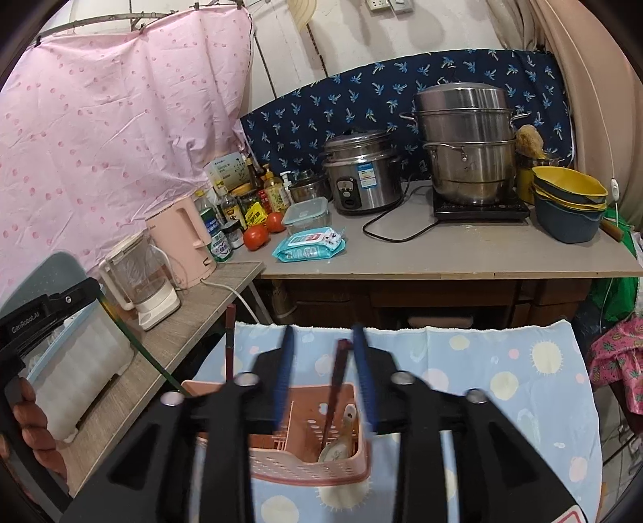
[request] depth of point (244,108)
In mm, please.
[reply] 1050 millimeters
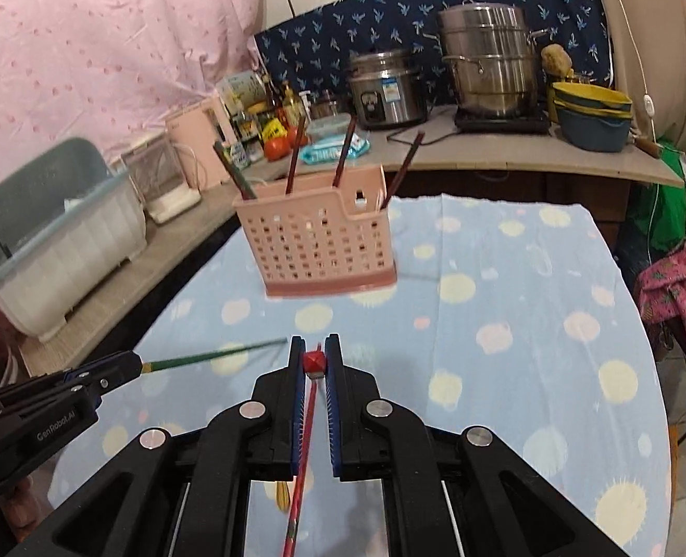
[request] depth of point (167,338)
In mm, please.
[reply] 429 millimeters
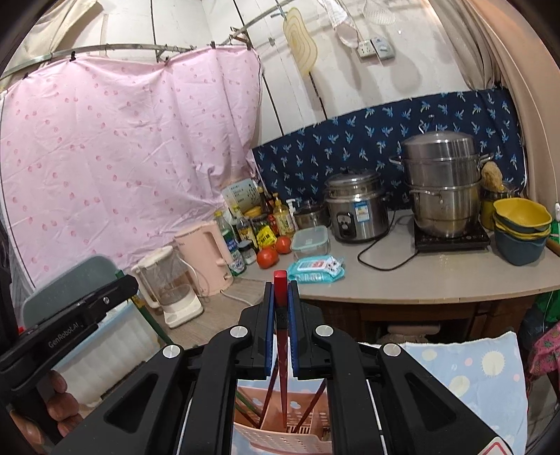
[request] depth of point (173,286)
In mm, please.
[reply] 626 millimeters
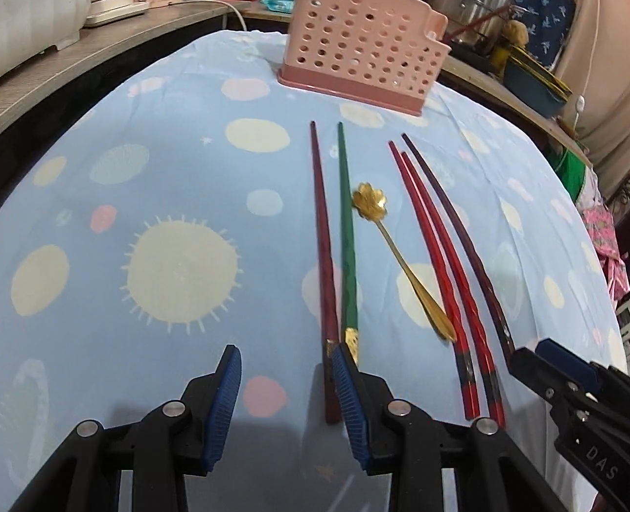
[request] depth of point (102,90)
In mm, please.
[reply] 271 millimeters
